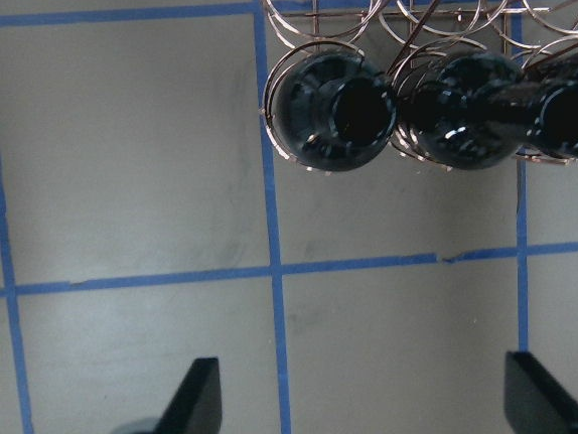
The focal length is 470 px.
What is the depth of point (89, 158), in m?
0.419
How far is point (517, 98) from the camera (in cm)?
20.5
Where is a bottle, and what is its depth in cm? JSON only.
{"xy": [334, 121], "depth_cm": 17.6}
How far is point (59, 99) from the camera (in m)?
0.412
